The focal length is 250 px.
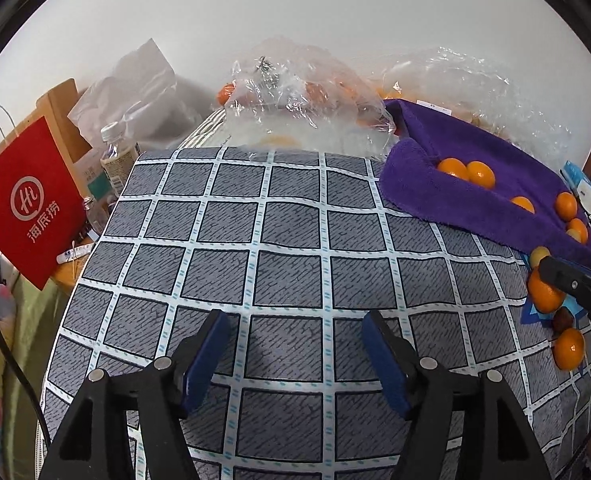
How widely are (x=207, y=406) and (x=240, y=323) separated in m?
0.046

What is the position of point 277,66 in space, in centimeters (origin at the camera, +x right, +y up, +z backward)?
(-2.2, 21.3, -24.8)

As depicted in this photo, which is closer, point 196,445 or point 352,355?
point 196,445

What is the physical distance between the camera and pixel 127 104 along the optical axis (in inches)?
11.07

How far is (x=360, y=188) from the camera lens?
188 mm

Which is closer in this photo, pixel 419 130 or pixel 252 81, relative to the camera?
pixel 419 130

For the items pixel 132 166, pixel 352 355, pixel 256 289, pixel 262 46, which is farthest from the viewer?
pixel 262 46

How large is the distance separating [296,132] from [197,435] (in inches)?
10.11

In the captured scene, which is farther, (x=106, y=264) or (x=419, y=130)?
(x=419, y=130)

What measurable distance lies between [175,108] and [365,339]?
444 mm

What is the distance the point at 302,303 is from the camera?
0.416 ft

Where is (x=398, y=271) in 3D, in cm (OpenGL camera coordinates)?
(6.3, -1.9, -14.1)

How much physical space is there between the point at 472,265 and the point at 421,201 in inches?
2.45

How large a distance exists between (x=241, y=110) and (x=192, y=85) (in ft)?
1.033

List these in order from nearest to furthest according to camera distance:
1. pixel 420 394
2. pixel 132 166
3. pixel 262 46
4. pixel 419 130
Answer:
pixel 420 394
pixel 419 130
pixel 132 166
pixel 262 46

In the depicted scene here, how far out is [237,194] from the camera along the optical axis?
0.584 ft

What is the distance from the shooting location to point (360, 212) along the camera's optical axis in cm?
17.3

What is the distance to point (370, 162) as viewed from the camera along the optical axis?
0.210 m

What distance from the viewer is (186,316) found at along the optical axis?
11.8cm

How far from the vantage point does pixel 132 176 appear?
0.182 m

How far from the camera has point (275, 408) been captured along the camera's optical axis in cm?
9.0

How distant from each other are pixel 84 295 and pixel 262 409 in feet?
0.448

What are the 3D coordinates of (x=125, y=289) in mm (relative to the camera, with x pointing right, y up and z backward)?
(-104, -29, -123)
